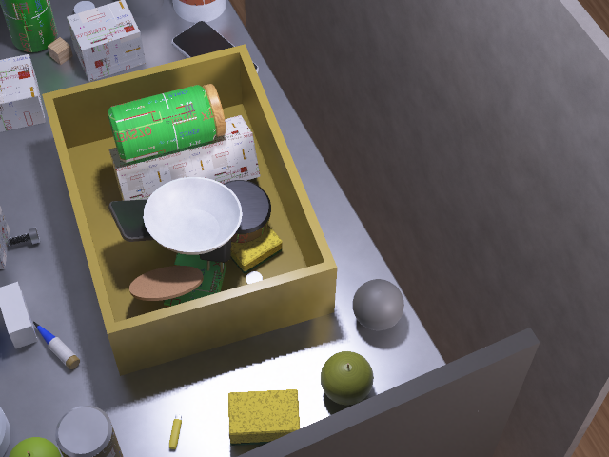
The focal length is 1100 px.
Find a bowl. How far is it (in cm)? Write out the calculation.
Position in the image: (192, 215)
Edge pixels: (144, 216), (241, 216)
Size in pixels = 241 - 144 = 97 px
Actual size ≈ 12.9 cm
Depth = focal length · actual size / size in pixels = 1100 · 12.9 / 97 = 146.3 cm
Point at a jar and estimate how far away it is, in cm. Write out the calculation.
Position in the image: (166, 122)
Edge pixels: (113, 136), (221, 107)
Size in pixels = √((221 - 113)² + (136 - 107)²) = 112 px
Actual size ≈ 15.2 cm
Depth = focal length · actual size / size in pixels = 1100 · 15.2 / 112 = 149.3 cm
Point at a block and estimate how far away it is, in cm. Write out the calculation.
Position in the image: (16, 315)
Edge pixels: (6, 286), (26, 345)
Size in pixels = √((26 - 6)² + (345 - 286)²) = 62 px
Actual size ≈ 8.3 cm
Depth = focal length · actual size / size in pixels = 1100 · 8.3 / 62 = 147.3 cm
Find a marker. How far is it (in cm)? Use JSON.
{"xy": [59, 348], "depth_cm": 145.5}
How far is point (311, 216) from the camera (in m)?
1.450
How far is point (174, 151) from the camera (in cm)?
153.8
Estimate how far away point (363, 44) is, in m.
2.060
